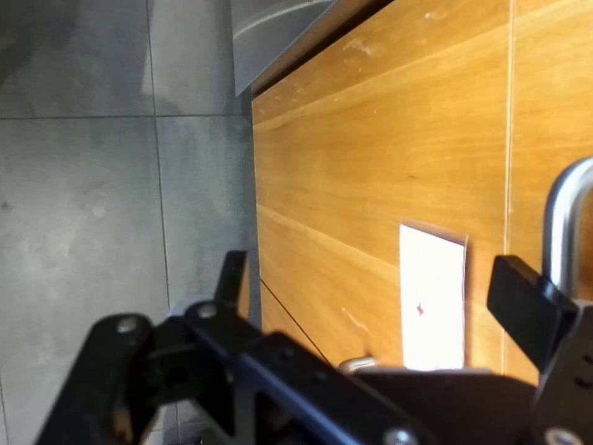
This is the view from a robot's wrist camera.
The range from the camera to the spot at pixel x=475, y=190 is 21.6cm.
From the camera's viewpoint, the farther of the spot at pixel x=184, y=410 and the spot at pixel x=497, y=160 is the spot at pixel x=184, y=410.
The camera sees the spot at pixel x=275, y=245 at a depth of 62.3cm.
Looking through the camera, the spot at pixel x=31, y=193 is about 77.6cm away.
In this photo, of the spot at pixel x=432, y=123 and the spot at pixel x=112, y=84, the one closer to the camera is the spot at pixel x=432, y=123.
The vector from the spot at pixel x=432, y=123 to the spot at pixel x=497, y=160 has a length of 5.6cm.
